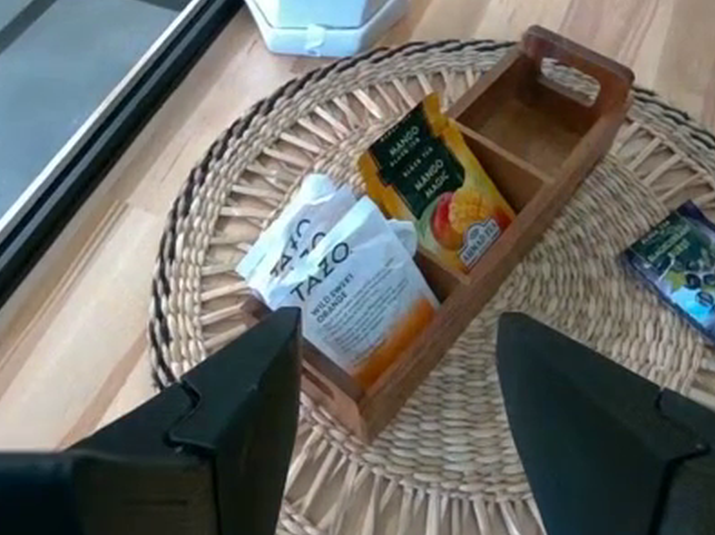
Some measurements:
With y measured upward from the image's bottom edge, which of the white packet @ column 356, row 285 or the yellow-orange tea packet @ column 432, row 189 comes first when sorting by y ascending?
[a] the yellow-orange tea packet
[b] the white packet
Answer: [b]
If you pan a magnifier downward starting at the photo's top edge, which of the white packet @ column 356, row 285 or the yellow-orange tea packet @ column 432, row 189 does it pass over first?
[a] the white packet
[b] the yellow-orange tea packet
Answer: [b]
